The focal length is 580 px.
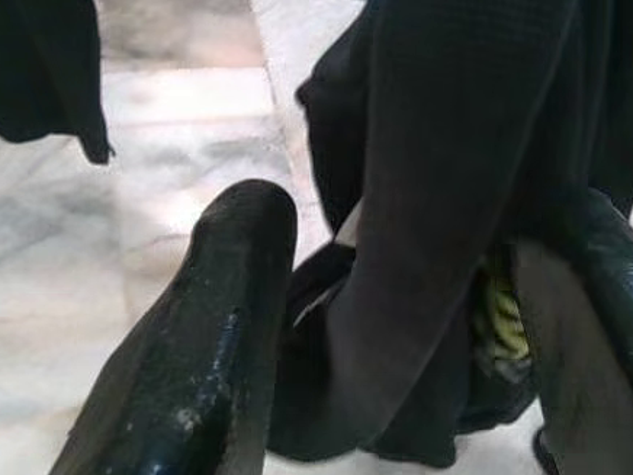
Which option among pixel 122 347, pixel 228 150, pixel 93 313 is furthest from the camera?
pixel 228 150

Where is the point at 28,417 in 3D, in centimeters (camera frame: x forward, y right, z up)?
(80.4, -37.7, -23.6)

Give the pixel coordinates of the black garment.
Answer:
(472,183)

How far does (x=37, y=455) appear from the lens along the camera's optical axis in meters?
0.782

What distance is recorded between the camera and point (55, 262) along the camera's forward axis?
35.64 inches

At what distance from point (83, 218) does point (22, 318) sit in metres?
0.171

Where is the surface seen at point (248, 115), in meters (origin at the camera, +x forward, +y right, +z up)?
(1.019, -0.117, 0.213)

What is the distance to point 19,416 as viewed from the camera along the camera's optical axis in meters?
0.804

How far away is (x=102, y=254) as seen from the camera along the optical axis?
0.909m

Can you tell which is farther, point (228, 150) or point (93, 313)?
point (228, 150)

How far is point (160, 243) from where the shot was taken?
0.915 meters

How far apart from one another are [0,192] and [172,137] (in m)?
0.280

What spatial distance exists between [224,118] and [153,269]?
0.293m

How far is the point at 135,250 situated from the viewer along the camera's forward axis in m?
0.911

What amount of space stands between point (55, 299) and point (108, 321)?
0.088 meters

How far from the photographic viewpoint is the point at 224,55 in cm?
107.9

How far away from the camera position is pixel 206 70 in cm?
106.4
